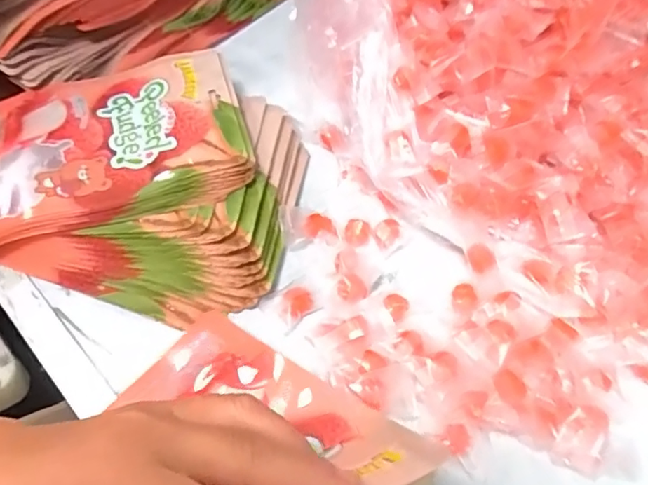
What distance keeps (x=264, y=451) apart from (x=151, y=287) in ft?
0.703

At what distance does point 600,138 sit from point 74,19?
0.435m

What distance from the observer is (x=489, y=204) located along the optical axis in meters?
0.406

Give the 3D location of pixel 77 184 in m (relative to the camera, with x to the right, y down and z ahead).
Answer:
(-0.180, -0.042, 0.401)

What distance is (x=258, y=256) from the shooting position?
386mm

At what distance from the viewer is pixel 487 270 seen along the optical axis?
1.286 feet

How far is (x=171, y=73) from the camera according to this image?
0.462 m

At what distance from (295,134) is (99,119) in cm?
16.0

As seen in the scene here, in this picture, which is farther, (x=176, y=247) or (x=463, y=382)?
(x=176, y=247)

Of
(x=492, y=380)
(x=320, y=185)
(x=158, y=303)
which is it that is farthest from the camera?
(x=320, y=185)

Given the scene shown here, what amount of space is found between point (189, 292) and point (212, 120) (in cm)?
13.6

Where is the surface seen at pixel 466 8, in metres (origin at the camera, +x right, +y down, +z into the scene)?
(0.114, -0.188, 0.440)

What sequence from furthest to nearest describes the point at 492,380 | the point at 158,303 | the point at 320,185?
1. the point at 320,185
2. the point at 158,303
3. the point at 492,380

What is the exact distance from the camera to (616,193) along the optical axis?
417mm

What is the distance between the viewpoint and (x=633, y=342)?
13.71 inches

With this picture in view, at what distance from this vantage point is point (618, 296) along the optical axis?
0.380 m

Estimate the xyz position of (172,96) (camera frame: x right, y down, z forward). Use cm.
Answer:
(-12.2, -11.8, 44.2)

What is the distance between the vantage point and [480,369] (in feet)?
1.146

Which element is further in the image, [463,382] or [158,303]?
[158,303]

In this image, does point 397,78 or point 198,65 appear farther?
point 198,65

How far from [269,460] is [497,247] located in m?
0.274

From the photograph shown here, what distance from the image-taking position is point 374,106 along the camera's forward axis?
41.6cm

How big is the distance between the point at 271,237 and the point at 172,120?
0.123m
